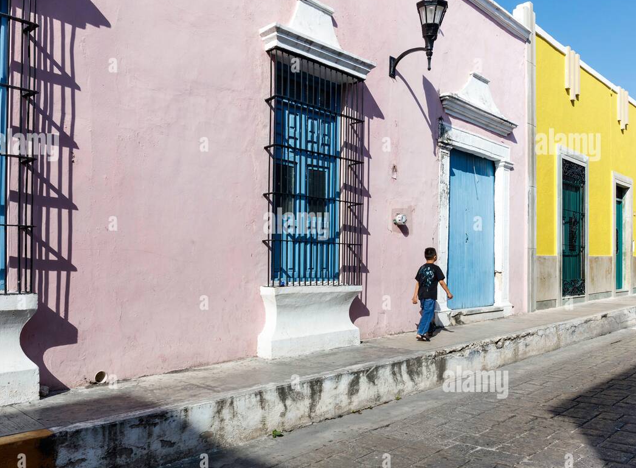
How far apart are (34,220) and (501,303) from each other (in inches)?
310

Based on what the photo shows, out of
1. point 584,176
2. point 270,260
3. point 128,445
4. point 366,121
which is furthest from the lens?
point 584,176

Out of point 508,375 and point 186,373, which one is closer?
point 186,373

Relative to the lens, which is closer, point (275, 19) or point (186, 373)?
point (186, 373)

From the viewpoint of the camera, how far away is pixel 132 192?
16.3ft

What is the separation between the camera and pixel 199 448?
13.6 feet

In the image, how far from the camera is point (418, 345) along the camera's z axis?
23.0 ft

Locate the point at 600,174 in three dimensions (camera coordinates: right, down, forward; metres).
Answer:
(6.64, -1.39, 14.54)

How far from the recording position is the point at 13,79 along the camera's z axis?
4338 millimetres

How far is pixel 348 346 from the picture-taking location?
22.2 feet

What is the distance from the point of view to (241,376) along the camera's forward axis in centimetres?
509

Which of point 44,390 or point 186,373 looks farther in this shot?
point 186,373

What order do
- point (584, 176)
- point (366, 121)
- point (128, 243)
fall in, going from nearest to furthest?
point (128, 243) < point (366, 121) < point (584, 176)

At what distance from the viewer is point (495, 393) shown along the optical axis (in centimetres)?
612

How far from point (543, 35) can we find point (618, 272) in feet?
23.6

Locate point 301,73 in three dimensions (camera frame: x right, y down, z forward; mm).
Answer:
(-179, -1748, 6676)

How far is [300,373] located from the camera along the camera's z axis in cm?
525

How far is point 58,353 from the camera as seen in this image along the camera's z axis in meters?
4.47

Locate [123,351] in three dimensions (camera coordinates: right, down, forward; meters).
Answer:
(-1.60, 0.96, 4.87)

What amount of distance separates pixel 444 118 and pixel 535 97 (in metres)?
3.48

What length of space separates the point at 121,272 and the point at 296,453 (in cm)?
202

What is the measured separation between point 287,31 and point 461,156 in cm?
429

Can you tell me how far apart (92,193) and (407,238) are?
451cm
